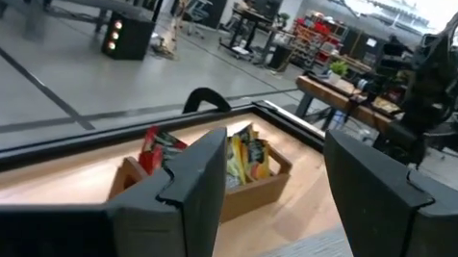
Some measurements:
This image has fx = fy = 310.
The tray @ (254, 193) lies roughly 32.6 centimeters from the fingertips.
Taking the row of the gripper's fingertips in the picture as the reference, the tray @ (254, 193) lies below it.
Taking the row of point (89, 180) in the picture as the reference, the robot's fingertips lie above it.
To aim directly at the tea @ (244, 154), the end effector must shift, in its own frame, down.
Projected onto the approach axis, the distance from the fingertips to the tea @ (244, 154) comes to 27.4 centimeters.
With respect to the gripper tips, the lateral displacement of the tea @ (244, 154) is 2.4 centimeters left.
